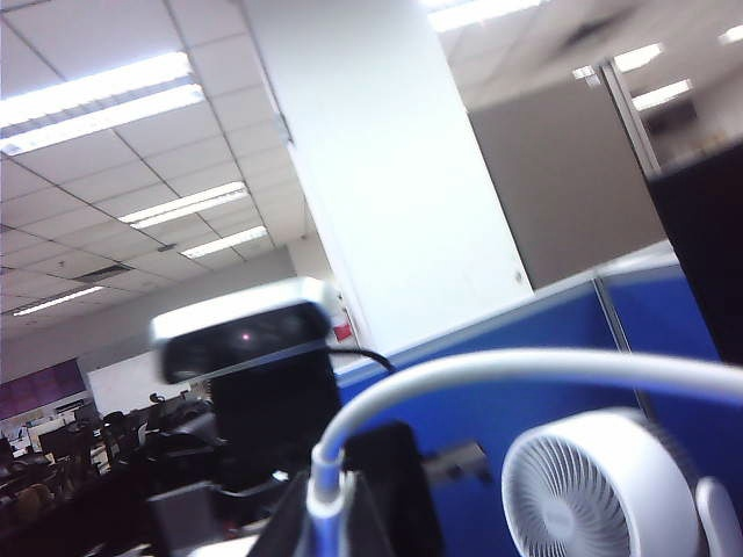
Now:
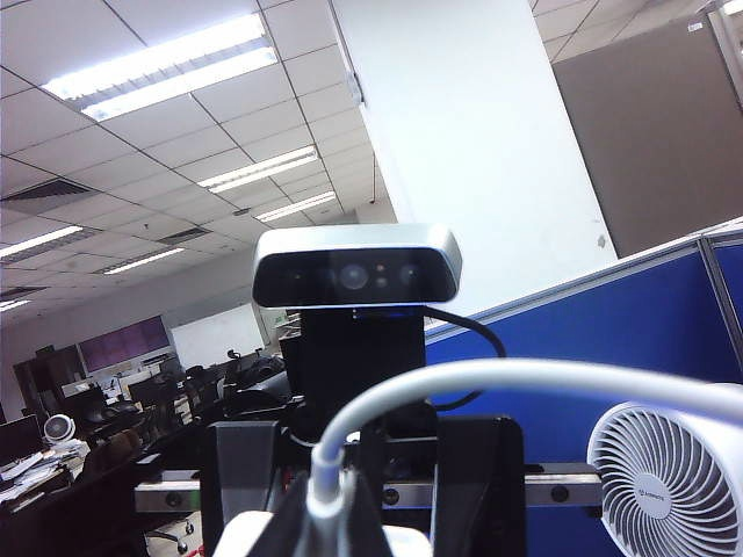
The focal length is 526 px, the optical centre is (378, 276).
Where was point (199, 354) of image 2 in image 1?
[118, 399]
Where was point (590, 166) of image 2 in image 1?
[506, 207]
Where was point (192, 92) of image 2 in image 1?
[113, 127]
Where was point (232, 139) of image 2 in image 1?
[156, 174]
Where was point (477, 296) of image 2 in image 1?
[405, 330]
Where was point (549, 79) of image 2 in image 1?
[465, 126]
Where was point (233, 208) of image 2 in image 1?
[158, 244]
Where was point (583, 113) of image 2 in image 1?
[497, 157]
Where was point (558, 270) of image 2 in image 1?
[480, 304]
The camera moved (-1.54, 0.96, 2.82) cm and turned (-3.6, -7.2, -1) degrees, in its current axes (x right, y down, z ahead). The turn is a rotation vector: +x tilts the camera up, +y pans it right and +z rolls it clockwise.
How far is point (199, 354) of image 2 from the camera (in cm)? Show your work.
Same point in image 1: (118, 399)
Lens distortion: small
Without the rotation = (118, 399) rotated by (3.6, 7.2, 1) degrees = (197, 356)
Shift in x = 197 − 199 = -2 px, too small to triangulate
Estimated depth ≈ 510.6 cm
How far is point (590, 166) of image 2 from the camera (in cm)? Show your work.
Same point in image 1: (506, 207)
Lens distortion: small
Without the rotation = (506, 207) rotated by (3.6, 7.2, 1) degrees = (582, 172)
Shift in x = 582 − 590 = -8 px, too small to triangulate
Estimated depth ≈ 194.1 cm
